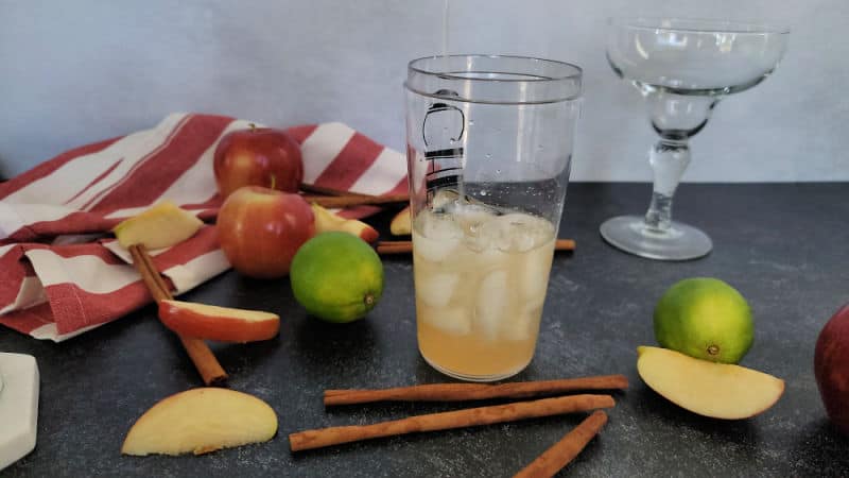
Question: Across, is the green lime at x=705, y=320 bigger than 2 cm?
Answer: yes

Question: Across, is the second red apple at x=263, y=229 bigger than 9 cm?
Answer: no

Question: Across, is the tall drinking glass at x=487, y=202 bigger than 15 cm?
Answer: no

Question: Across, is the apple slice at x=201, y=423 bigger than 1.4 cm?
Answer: yes

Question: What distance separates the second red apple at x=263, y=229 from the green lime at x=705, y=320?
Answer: around 25.7 cm

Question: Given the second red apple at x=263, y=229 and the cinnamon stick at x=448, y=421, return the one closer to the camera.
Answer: the cinnamon stick

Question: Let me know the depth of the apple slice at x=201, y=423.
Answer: around 37.9 cm

